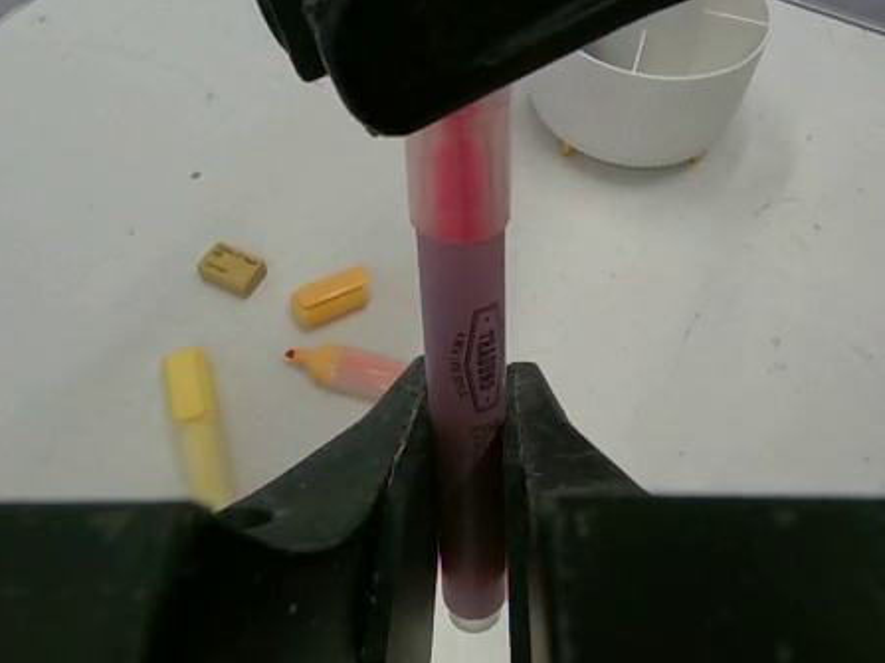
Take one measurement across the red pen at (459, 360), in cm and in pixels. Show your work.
Real span ≈ 1.1 cm
Edges: (424, 360), (505, 360)
Span in the image = 505 - 424 = 81 px
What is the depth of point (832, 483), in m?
0.413
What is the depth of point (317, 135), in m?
0.528
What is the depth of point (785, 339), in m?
0.462
